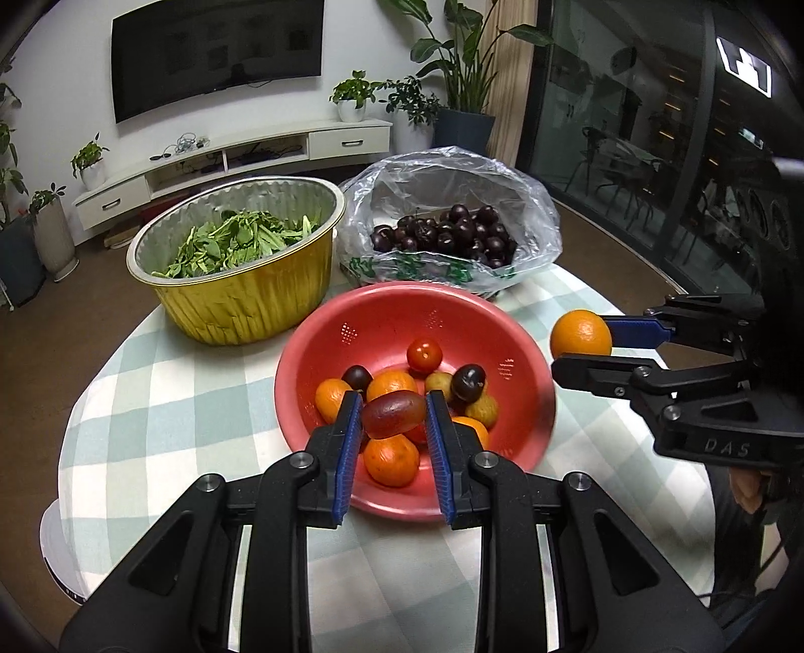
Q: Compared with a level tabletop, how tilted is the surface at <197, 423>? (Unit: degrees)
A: 0
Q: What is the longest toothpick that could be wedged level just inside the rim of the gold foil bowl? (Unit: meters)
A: 0.234
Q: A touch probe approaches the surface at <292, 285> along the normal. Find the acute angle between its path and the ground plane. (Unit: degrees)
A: 8
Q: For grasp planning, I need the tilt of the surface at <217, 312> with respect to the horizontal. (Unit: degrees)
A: 78
